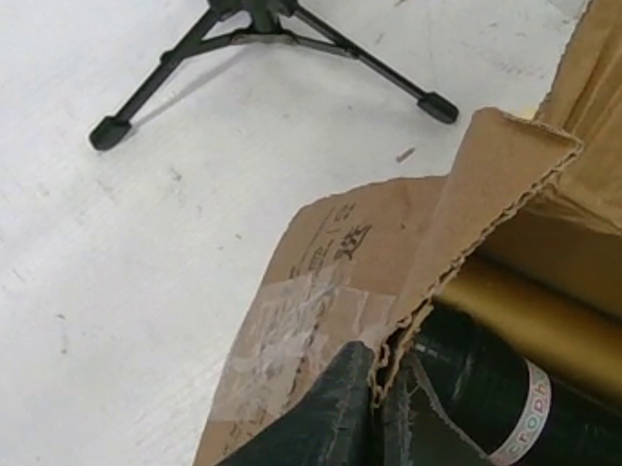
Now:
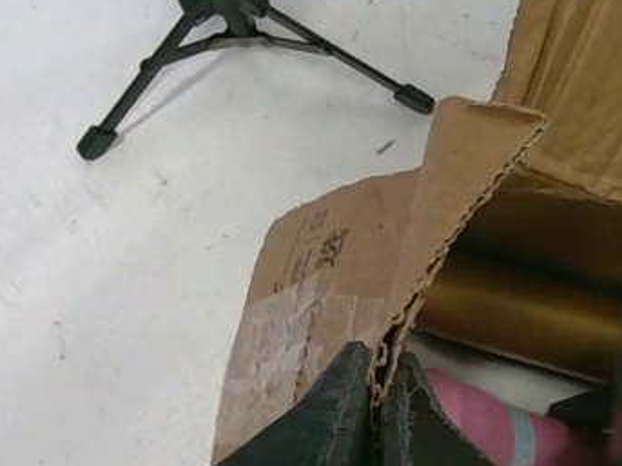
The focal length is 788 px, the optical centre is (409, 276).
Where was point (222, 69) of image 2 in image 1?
[242, 65]
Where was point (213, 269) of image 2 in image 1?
[223, 269]
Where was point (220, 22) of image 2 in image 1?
[244, 18]
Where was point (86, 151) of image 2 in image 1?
[98, 141]
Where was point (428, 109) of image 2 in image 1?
[452, 119]
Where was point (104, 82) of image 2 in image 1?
[120, 71]
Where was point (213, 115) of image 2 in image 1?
[230, 111]
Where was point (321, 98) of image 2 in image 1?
[343, 101]
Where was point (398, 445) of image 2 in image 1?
on the gripper
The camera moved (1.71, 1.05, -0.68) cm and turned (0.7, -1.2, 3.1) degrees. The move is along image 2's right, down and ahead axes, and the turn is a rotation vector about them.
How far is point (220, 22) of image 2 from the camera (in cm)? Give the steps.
Match in image 1: (244, 18)
Lens distortion: small
Without the rotation = (244, 18) rotated by (-0.7, 1.2, -3.1) degrees = (248, 38)
Parallax in x = 248 − 220 = 28 px
Pixels from centre = 248 − 409 = -161 px
Depth = (focal length × move right − pixels from centre × move ahead) ÷ parallax = (788 × 1.71 − (-161) × (-0.68)) ÷ 28 = (1347.48 − 109.48) ÷ 28 = 1238 ÷ 28 = 44.2 cm
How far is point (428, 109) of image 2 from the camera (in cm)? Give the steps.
Match in image 1: (452, 119)
Lens distortion: small
Without the rotation = (452, 119) rotated by (-0.7, 1.2, -3.1) degrees = (460, 126)
Parallax in x = 460 − 428 = 32 px
Pixels from centre = 460 − 409 = 51 px
Depth = (focal length × move right − pixels from centre × move ahead) ÷ parallax = (788 × 1.71 − 51 × (-0.68)) ÷ 32 = (1347.48 − (-34.68)) ÷ 32 = 1382.16 ÷ 32 = 43.2 cm
